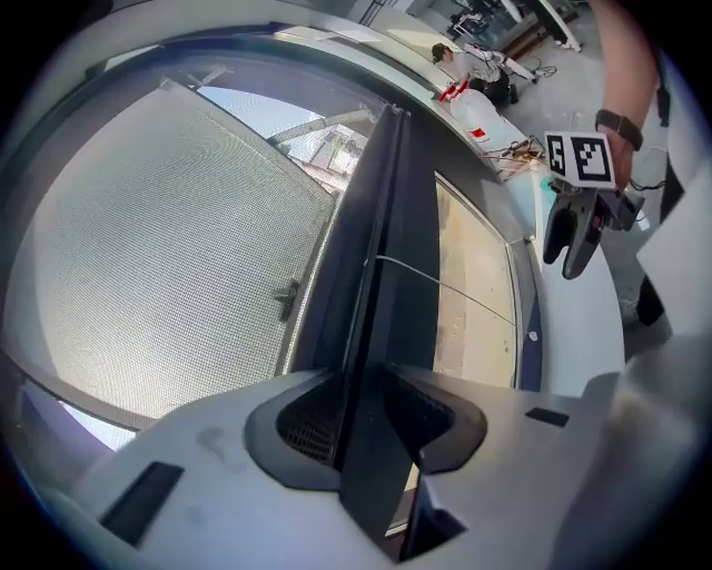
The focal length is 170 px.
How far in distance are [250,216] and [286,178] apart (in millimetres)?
194

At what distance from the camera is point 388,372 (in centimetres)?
9.0

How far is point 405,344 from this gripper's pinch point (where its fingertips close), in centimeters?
3.3

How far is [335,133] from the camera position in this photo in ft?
1.20

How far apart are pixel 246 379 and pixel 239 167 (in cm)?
57.6

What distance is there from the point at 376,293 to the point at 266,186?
0.52 meters

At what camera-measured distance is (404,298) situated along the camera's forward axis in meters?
0.13

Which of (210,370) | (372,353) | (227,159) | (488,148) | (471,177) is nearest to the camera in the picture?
(372,353)

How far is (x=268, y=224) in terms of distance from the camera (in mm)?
435

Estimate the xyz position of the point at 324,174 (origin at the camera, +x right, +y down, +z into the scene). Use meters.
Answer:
(-0.115, -0.367, 0.495)

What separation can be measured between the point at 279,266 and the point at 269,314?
138 mm

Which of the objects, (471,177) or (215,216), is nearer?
(215,216)

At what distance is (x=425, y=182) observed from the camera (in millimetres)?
182

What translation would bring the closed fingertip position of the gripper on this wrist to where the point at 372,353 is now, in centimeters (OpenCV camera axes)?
(0.1, -0.8, -0.4)

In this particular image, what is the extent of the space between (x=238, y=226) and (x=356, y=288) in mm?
432

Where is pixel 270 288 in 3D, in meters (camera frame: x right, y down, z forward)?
(-0.242, 0.012, 0.430)

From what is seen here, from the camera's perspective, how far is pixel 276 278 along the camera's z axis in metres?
0.45

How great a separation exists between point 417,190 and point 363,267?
4.65 inches

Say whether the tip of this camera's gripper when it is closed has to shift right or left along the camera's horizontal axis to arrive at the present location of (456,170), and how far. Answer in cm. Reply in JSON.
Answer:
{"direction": "right", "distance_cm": 27.2}

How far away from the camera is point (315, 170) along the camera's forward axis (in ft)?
1.58

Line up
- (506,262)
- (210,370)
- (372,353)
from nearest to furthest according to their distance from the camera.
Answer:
(372,353), (210,370), (506,262)

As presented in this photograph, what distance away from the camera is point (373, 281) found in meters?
0.12

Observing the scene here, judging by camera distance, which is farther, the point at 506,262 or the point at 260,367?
the point at 506,262

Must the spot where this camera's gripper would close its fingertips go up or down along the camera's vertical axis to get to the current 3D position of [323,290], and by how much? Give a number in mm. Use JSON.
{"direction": "up", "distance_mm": 50}

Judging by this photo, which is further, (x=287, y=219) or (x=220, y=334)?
(x=287, y=219)

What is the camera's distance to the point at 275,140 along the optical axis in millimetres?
384

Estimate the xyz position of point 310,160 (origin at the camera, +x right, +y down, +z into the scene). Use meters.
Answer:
(-0.153, -0.393, 0.454)
